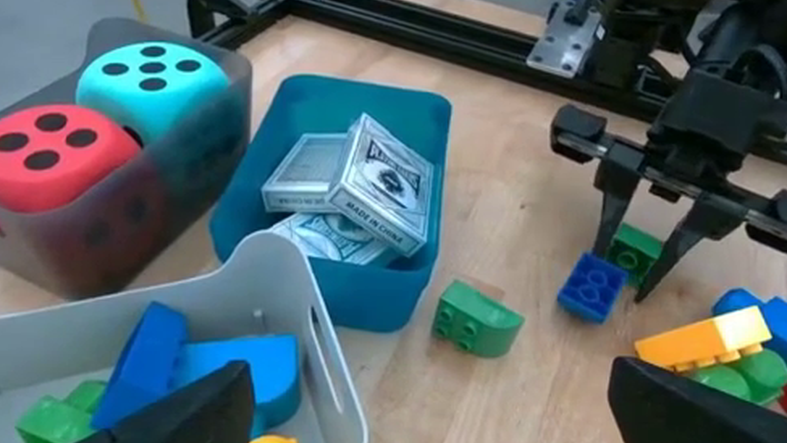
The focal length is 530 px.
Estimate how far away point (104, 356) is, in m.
0.287
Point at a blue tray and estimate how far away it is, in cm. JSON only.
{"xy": [370, 295], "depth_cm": 29.6}
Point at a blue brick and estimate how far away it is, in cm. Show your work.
Position in the image: (590, 293)
Opposite edges: (569, 277), (615, 300)
Apparent size = √((615 − 569)² + (300 − 277)²) = 51 px
Physical size ≈ 3.2 cm
Distance from the camera = focal length × physical size ÷ apparent size = 530 × 3.2 ÷ 51 = 33.3 cm
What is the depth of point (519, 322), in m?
0.307
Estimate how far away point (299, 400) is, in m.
0.288
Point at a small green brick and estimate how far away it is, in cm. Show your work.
Position in the image: (475, 320)
Opposite edges: (440, 304), (512, 342)
Apparent size = √((512 − 440)² + (342 − 304)²) = 81 px
Physical size ≈ 4.8 cm
Distance from the camera = focal length × physical size ÷ apparent size = 530 × 4.8 ÷ 81 = 31.4 cm
